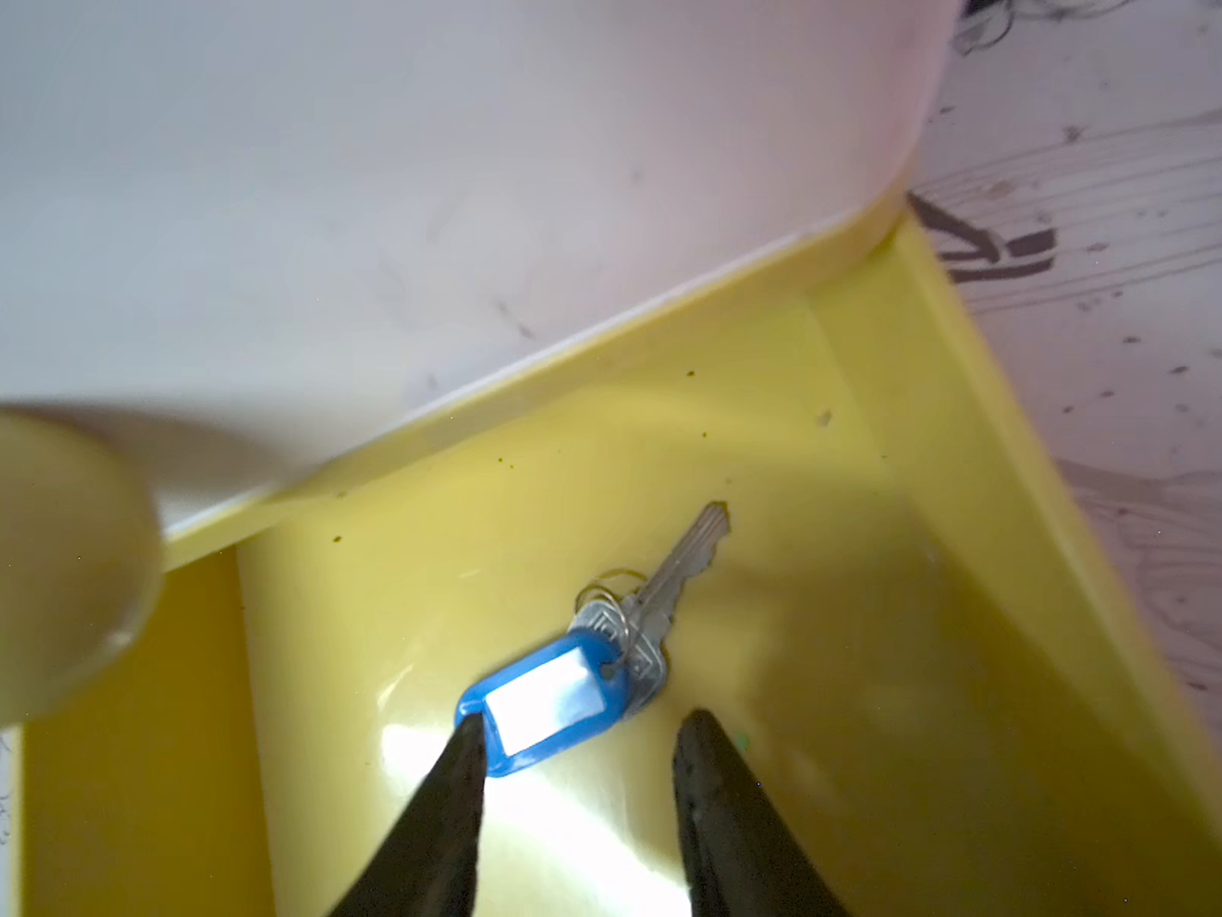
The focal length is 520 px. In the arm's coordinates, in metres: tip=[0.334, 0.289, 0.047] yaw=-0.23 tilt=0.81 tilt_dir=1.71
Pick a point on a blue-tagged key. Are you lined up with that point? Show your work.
Blue-tagged key: pixel (594, 676)
Going straight down, the gripper lands at: (626, 719)
Error right in the image ≈ -0.007 m
Error up in the image ≈ 0.009 m
Image right, in the arm's axes = (cos(yaw), sin(yaw)) = (cos(-0.23), sin(-0.23)) = (0.974, -0.228)
Image up, in the arm's axes = (-sin(yaw), cos(yaw)) = (0.228, 0.974)
Move = error right × image right + error up × image up = -0.007 × (0.974, -0.228) + 0.009 × (0.228, 0.974) = (-0.005, 0.010) m
Goal = tip + move = (0.334, 0.289) + (-0.005, 0.010) = (0.329, 0.299) m
Length of the move = √((-0.005)² + 0.010²) = 0.011 m
Lined up (within 0.02 m)? 0.011 < 0.02, so yes
